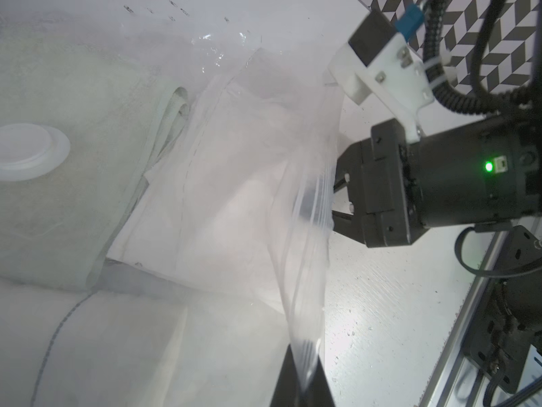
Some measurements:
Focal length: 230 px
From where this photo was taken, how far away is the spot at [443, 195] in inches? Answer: 4.9
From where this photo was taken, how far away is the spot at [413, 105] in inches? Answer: 5.7
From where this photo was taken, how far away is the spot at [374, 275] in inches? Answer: 9.9
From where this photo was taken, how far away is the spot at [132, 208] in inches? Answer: 8.1
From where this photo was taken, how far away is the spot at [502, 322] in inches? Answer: 9.1
